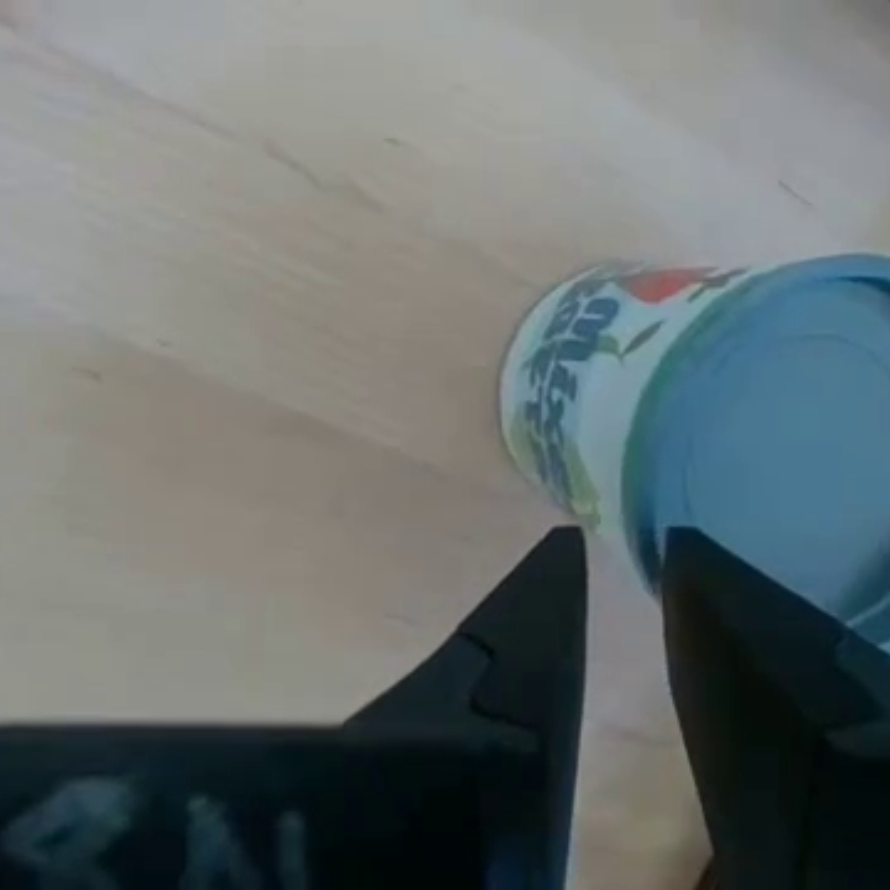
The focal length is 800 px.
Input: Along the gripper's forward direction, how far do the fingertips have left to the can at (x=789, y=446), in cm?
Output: 1.8 cm
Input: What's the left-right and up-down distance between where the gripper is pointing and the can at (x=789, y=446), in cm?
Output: right by 2.7 cm, then up by 1.2 cm
